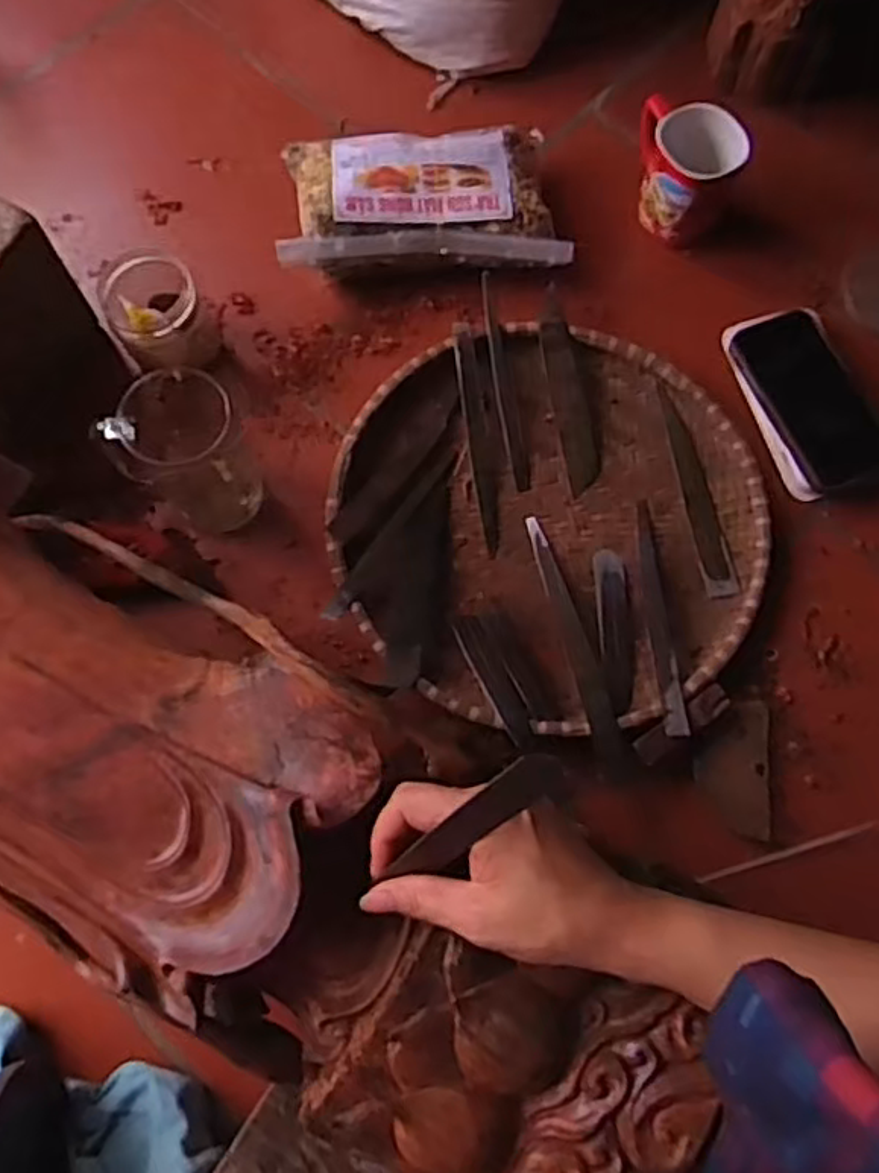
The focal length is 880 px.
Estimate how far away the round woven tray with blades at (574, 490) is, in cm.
68.7
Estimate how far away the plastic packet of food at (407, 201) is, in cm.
75.0
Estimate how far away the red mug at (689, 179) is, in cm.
75.3
